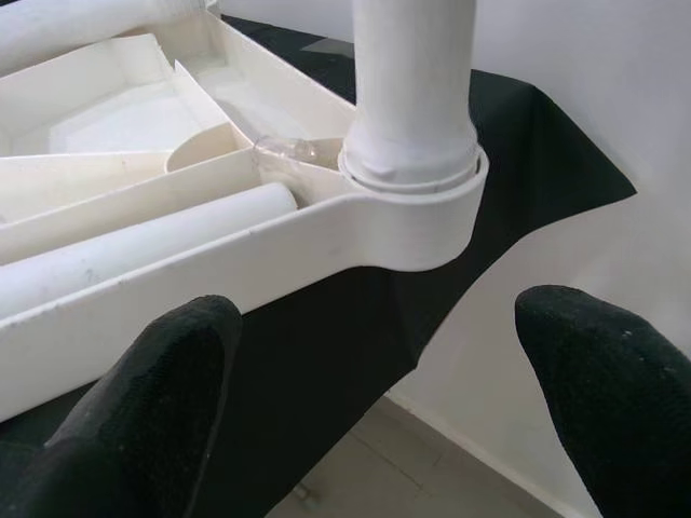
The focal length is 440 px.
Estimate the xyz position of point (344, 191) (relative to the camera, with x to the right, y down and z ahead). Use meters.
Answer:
(-0.002, -0.026, 0.176)

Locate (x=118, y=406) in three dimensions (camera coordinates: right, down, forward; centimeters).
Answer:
(-3.2, 2.1, 6.1)

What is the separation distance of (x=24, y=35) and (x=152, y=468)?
0.351 metres

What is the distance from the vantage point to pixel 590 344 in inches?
2.96

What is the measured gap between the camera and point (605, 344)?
7.2 cm

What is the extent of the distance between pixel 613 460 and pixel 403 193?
4.26 inches

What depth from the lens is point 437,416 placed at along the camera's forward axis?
76.6 cm

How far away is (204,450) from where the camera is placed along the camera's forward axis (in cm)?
8.1

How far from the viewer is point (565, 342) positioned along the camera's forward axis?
83 mm

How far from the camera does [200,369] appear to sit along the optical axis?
0.079 metres

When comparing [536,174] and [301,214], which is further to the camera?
[536,174]

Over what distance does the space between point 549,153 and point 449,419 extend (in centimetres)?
55.3

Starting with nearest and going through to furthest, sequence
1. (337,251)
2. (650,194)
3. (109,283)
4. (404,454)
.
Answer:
(109,283)
(337,251)
(650,194)
(404,454)

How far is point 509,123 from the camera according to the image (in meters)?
0.296

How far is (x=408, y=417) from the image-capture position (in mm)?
874

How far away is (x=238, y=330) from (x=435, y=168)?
0.095 metres

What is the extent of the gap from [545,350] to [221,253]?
0.102 meters

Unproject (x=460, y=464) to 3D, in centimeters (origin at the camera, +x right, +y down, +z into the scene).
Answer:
(20.8, 39.1, 83.2)

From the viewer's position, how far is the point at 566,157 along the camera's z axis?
32.0cm

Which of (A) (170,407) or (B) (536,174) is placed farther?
(B) (536,174)

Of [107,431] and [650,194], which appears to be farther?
[650,194]

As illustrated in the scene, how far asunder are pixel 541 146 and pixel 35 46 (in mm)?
356

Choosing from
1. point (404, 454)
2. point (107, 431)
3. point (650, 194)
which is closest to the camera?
point (107, 431)
